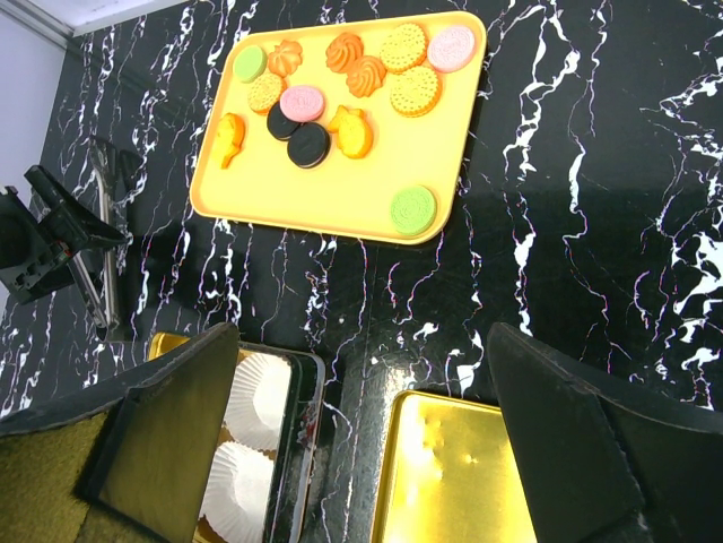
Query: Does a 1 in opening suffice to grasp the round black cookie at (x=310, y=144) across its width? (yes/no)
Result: no
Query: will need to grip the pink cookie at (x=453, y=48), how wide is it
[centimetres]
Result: 4.4 cm
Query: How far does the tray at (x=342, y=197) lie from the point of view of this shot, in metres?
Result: 0.430 m
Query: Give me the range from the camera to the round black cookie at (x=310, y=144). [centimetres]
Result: 44.6 cm
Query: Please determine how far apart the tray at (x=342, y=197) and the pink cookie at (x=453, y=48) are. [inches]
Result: 6.6 in
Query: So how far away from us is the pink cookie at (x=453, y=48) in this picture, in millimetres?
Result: 400 mm
